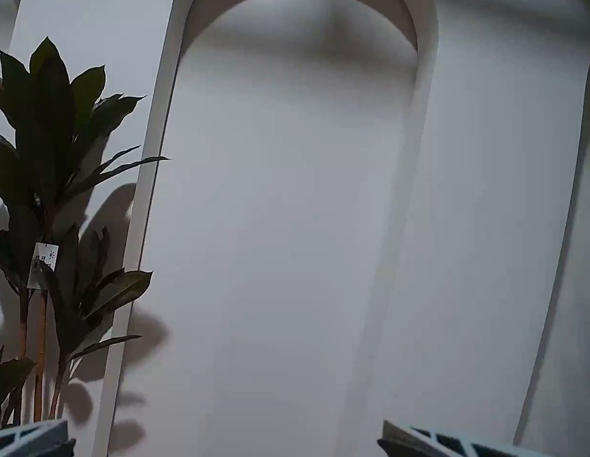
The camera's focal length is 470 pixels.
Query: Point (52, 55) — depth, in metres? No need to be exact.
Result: 1.0m
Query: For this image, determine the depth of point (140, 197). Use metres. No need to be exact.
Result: 1.4m
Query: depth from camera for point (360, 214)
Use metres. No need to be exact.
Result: 1.6m
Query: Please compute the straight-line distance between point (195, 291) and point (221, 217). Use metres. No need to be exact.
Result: 0.3m
